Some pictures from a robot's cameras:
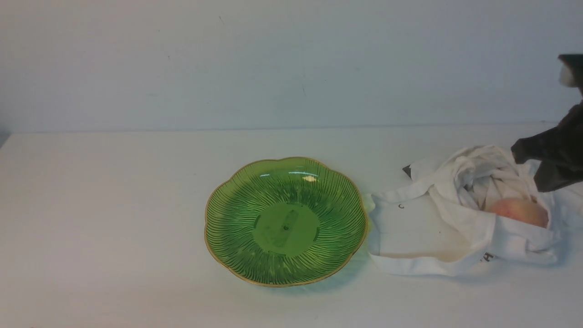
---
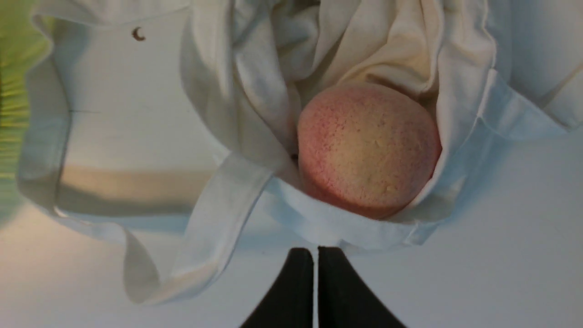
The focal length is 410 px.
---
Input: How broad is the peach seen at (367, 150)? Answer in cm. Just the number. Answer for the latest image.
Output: 7.6
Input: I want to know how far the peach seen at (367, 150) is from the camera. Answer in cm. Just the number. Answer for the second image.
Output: 20.6
